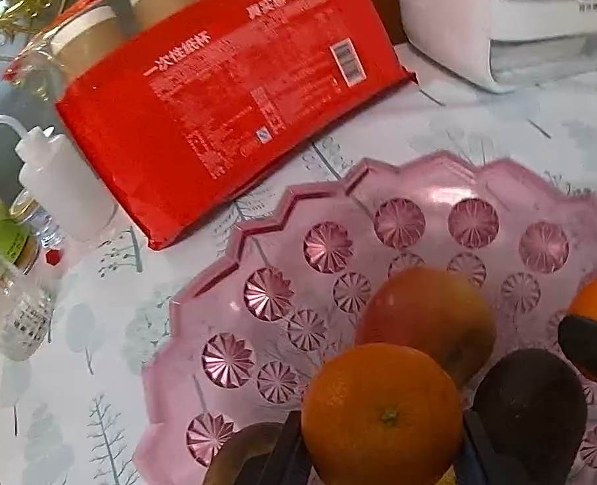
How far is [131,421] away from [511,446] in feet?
0.78

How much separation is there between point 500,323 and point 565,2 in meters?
0.31

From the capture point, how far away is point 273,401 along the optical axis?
0.20m

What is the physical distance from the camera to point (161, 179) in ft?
0.95

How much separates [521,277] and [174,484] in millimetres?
210

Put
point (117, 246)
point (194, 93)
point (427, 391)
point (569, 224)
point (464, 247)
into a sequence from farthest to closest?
1. point (117, 246)
2. point (194, 93)
3. point (464, 247)
4. point (569, 224)
5. point (427, 391)

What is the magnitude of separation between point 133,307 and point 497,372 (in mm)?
269

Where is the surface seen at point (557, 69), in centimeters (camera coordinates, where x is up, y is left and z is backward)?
(21.0, -27.0, -35.4)

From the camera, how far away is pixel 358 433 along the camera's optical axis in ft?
0.28

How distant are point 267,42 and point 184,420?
26.8 cm

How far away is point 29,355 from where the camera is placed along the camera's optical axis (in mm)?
317

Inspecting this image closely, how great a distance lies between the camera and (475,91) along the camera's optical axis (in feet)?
1.20

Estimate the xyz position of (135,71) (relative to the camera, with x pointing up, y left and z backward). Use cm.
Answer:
(12.5, 11.9, -25.5)

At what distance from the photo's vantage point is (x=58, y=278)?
0.37 m

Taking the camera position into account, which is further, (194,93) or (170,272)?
(170,272)

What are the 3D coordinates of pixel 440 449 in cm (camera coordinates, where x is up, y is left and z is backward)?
(-5.0, -3.4, -8.5)

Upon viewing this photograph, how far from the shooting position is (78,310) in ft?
1.07

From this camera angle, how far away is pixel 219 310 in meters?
0.21

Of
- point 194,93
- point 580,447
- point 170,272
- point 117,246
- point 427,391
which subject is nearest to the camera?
point 427,391

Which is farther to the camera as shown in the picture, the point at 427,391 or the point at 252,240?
the point at 252,240

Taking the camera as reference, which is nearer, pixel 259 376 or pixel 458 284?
pixel 458 284

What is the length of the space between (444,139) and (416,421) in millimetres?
293

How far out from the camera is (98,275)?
0.35m
